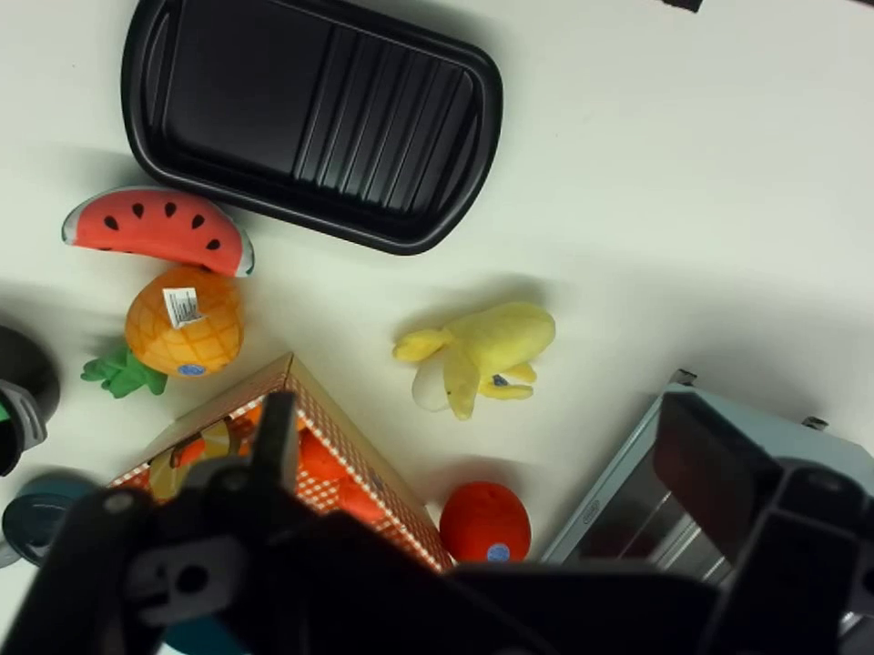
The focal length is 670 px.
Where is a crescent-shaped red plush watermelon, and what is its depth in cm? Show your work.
Position in the image: (160, 226)
Endpoints: (74, 208), (249, 242)
Apparent size = √((249 − 74)² + (242 − 208)²) = 178 px
True size ≈ 12.3 cm
Depth = focal length × true size / apparent size = 670 × 12.3 / 178 = 46.3 cm
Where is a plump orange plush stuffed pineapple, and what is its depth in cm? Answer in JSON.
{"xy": [185, 342], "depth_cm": 47.4}
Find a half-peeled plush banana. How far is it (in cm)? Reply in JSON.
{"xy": [499, 339], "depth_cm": 51.1}
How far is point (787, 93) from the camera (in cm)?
45.5
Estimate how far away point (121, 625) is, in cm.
8.6
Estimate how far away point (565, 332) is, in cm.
55.6
